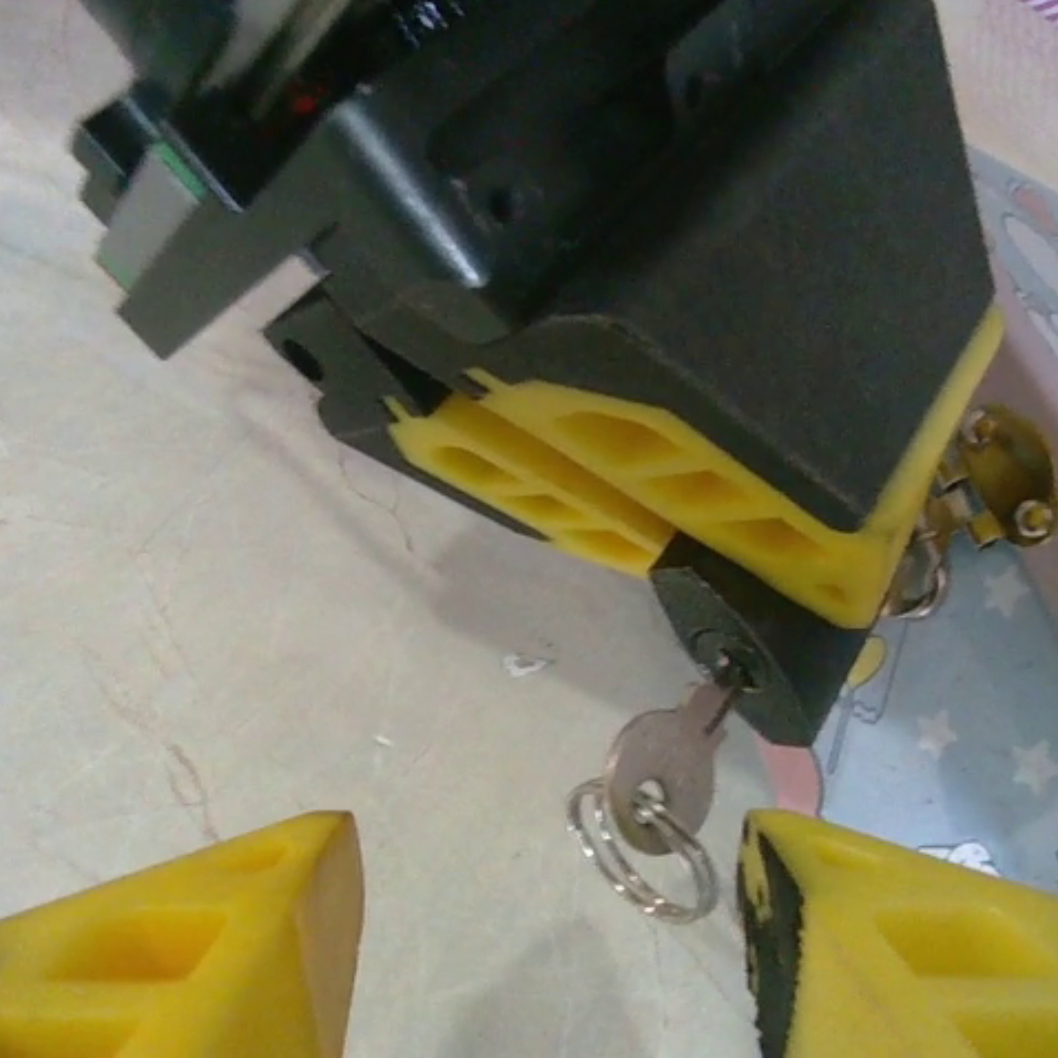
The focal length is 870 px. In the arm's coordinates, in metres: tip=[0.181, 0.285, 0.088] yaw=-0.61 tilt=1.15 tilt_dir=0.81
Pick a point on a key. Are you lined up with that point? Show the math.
Key: pixel (676, 744)
Where the gripper would land if lowered vertically: (424, 986)
Error right in the image ≈ 0.015 m
Error up in the image ≈ 0.014 m
Image right, in the arm's axes = (cos(yaw), sin(yaw)) = (cos(-0.61), sin(-0.61)) = (0.820, -0.573)
Image up, in the arm's axes = (-sin(yaw), cos(yaw)) = (0.573, 0.820)
Move = error right · image right + error up · image up = 0.015 · (0.820, -0.573) + 0.014 · (0.573, 0.820) = (0.020, 0.003) m
New position = tip + move = (0.181, 0.285) + (0.020, 0.003) = (0.201, 0.288) m
Length of the move = √(0.020² + 0.003²) = 0.02022 m
Lined up (within 0.02 m)? 0.02022 ≥ 0.02, so no
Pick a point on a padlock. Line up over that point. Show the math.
Padlock: pixel (764, 642)
Where the gripper would land if lowered vertically: (424, 986)
Error right in the image ≈ 0.019 m
Error up in the image ≈ 0.020 m
Image right, in the arm's axes = (cos(yaw), sin(yaw)) = (cos(-0.61), sin(-0.61)) = (0.820, -0.573)
Image up, in the arm's axes = (-sin(yaw), cos(yaw)) = (0.573, 0.820)
Move = error right · image right + error up · image up = 0.019 · (0.820, -0.573) + 0.020 · (0.573, 0.820) = (0.027, 0.006) m
New position = tip + move = (0.181, 0.285) + (0.027, 0.006) = (0.208, 0.291) m
Length of the move = √(0.027² + 0.006²) = 0.028 m
Lined up before the move (within 0.02 m)? 0.028 ≥ 0.02, so no
